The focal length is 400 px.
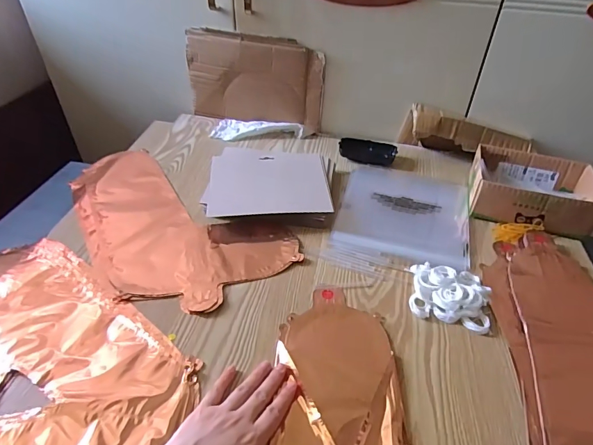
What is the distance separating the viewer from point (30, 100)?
41.82 inches

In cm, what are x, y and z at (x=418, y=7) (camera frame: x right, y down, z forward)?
(21.5, -38.0, 69.6)

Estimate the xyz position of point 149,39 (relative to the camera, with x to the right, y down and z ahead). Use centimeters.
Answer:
(-39.8, -49.9, 109.6)

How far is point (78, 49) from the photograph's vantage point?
1.01 m

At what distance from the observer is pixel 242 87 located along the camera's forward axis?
83.9 cm

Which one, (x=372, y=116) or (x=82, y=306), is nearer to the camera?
(x=82, y=306)

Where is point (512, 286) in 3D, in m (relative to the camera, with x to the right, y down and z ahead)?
(0.299, 0.089, 0.540)

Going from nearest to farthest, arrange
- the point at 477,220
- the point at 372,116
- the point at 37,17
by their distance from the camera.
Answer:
the point at 477,220 → the point at 372,116 → the point at 37,17

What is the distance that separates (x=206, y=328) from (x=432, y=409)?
0.888 ft

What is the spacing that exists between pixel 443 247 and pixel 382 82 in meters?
0.37

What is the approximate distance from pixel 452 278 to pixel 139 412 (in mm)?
399

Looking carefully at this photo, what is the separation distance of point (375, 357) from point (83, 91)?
1.02 m

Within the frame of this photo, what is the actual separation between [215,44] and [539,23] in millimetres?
593

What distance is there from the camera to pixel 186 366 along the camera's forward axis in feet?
1.44

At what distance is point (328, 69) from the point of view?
0.79m

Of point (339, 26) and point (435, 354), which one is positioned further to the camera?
point (339, 26)

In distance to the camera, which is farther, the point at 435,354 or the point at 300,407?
the point at 435,354

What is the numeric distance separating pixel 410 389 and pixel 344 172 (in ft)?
1.38

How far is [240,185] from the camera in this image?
2.230ft

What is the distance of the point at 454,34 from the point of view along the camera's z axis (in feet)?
2.34

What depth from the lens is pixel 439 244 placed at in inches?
23.99

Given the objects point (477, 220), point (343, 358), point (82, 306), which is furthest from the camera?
point (477, 220)

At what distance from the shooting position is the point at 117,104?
1.13 meters
